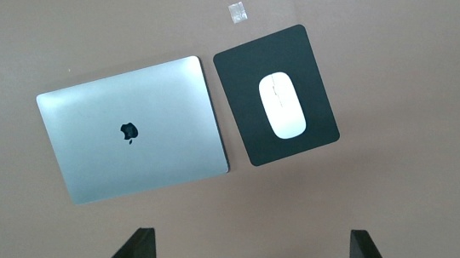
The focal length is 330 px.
[request] If x runs from the photo's left edge rightward, is the silver laptop's x minus the white mouse's x positive?
[reply] no
[request] If you traced a finger across the picture starting from its right side, would it hit the silver laptop after the white mouse?
[reply] yes
